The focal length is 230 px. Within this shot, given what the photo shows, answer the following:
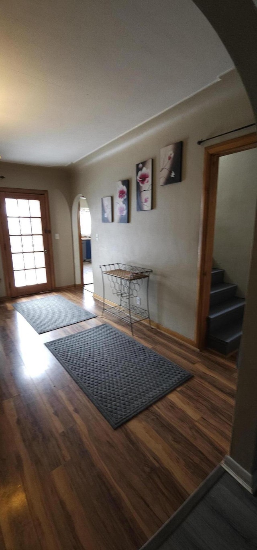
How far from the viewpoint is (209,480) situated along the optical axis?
1246mm

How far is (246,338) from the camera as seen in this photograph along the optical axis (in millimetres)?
1108

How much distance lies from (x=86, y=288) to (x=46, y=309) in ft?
4.72

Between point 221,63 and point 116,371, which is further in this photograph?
point 116,371

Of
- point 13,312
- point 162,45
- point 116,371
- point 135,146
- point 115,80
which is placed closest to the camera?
point 162,45

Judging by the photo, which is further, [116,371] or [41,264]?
[41,264]

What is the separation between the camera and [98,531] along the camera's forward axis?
107 cm

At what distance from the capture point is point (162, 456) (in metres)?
1.41

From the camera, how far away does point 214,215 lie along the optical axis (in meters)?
2.33

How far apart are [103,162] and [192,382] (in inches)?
135

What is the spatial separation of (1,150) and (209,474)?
14.3 feet

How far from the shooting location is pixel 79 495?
1.21m

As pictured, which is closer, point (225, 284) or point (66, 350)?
point (66, 350)

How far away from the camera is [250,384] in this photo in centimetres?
111

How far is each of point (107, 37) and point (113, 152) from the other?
2112 mm

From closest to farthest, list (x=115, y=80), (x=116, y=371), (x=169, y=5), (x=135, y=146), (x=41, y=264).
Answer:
(x=169, y=5), (x=115, y=80), (x=116, y=371), (x=135, y=146), (x=41, y=264)

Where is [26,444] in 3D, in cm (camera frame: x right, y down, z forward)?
(-67, 112, 150)

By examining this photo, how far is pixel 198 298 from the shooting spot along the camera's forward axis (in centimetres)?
247

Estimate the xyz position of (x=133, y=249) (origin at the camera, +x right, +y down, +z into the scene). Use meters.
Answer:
(0.07, -0.38, 3.36)

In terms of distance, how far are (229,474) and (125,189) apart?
3.13m

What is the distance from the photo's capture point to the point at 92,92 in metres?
1.93

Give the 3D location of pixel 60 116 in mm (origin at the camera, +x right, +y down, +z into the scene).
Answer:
(-709, -1643, 2355)

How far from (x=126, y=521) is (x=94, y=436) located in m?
0.50
